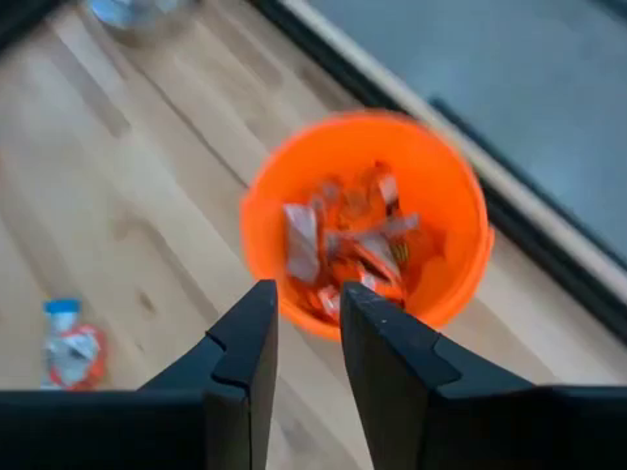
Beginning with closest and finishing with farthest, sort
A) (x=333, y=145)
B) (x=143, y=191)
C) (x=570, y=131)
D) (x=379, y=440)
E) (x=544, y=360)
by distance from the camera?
(x=379, y=440), (x=333, y=145), (x=544, y=360), (x=143, y=191), (x=570, y=131)

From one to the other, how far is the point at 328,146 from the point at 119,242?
234 mm

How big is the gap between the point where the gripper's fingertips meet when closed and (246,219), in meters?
0.171

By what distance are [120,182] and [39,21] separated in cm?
25.1

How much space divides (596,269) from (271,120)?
304 mm

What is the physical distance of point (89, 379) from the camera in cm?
35.6

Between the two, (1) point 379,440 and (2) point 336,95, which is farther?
(2) point 336,95

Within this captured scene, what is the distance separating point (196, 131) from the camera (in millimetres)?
424

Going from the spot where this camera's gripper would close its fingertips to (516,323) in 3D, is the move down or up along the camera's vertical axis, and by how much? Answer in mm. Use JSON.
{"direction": "down", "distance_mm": 52}

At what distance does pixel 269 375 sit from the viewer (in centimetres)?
8.5

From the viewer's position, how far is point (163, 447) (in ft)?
0.115

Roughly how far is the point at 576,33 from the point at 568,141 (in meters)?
0.379

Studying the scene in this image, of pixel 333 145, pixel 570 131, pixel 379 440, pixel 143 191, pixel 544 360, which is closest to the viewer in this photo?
pixel 379 440

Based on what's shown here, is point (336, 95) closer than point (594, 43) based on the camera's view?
Yes

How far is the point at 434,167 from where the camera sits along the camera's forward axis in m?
0.291

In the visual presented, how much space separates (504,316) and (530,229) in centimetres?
7.3

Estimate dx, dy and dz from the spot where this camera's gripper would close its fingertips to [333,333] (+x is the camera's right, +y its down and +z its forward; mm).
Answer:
(10, 40, 143)

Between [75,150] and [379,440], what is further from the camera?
[75,150]

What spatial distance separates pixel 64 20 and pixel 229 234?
353 mm

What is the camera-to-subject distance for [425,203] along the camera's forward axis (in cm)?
31.1

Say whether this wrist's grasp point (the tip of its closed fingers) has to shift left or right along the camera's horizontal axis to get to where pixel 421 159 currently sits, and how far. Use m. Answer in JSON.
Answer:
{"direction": "right", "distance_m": 0.072}

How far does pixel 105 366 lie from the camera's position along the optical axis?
36.9cm

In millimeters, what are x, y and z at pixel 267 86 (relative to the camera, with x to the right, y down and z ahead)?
(-48, -151, 429)

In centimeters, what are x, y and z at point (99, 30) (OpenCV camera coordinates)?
(-25.0, -24.0, 47.3)

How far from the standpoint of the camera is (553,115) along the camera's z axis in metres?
1.323

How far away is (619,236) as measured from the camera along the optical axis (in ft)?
3.967

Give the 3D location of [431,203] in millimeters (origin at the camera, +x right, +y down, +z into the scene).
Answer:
(82, -23, 306)
